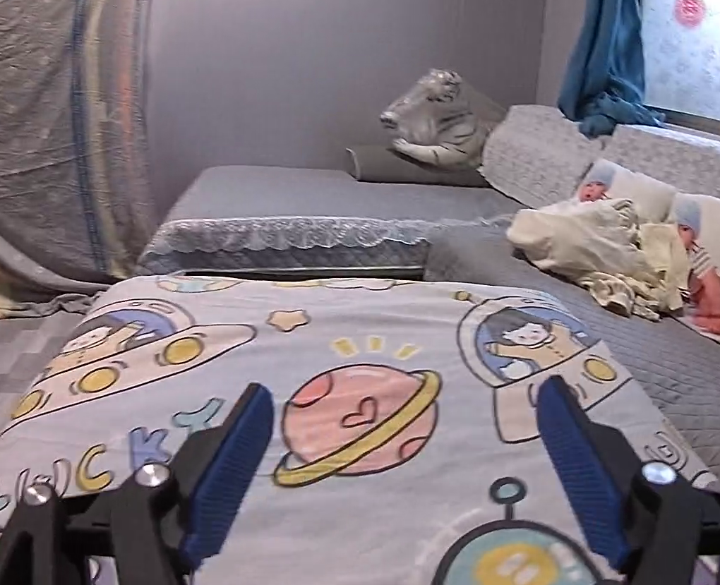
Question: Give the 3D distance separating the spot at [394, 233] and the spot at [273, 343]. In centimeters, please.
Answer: The distance is about 100.8 centimeters.

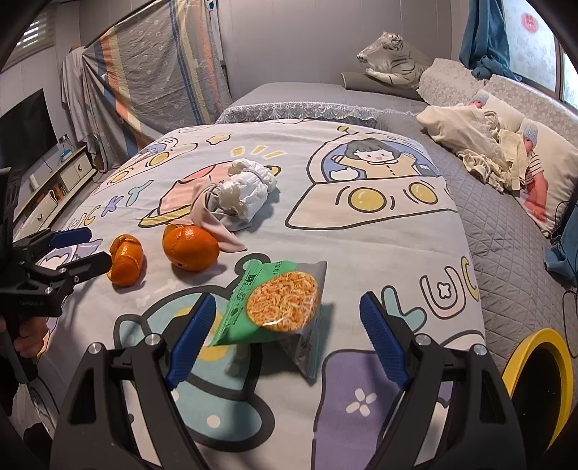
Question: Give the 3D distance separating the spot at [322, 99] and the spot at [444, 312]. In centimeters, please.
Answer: The distance is about 136.2 centimeters.

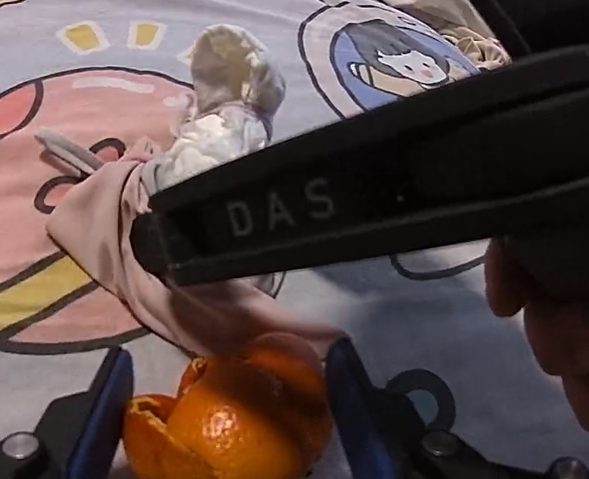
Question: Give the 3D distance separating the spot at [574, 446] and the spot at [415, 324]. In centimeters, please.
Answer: The distance is about 9.3 centimeters.

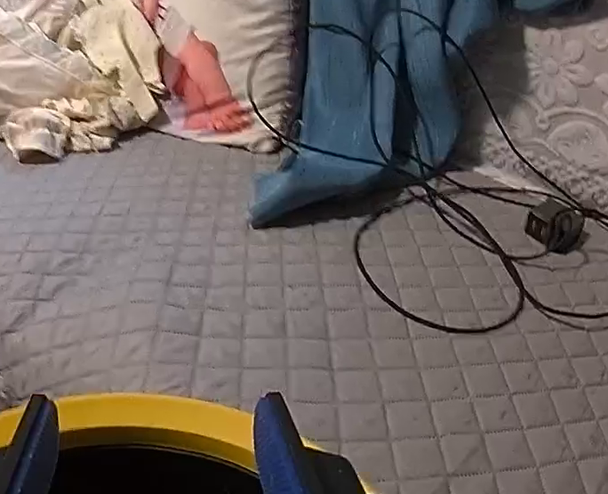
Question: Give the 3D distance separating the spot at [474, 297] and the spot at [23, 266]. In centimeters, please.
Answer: The distance is about 46.8 centimeters.

